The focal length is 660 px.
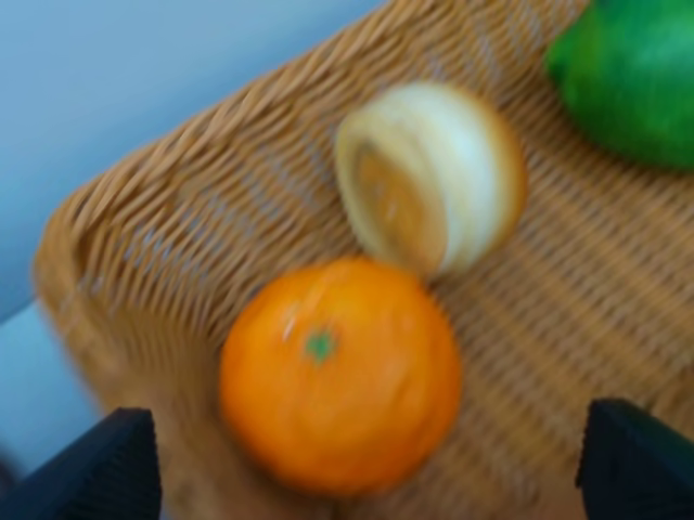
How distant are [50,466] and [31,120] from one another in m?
0.214

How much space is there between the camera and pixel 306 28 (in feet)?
1.022

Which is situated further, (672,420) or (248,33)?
(248,33)

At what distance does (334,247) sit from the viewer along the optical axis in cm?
28.1

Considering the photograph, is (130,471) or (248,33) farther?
(248,33)

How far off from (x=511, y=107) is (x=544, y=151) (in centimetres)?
2.7

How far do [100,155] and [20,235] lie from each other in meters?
0.053

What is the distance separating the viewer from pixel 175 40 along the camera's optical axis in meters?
0.280

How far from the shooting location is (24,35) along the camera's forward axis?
24.4cm

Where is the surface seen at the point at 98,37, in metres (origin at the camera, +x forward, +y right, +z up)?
(0.260, -0.099, 0.089)

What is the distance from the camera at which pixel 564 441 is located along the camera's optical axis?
0.246 meters

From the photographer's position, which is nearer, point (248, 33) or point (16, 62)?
point (16, 62)

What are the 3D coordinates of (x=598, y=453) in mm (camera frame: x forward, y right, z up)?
(116, 43, -33)

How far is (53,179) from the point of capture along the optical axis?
29.8 centimetres

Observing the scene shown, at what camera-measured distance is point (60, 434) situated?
0.265m

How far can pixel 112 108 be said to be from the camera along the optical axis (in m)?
0.287
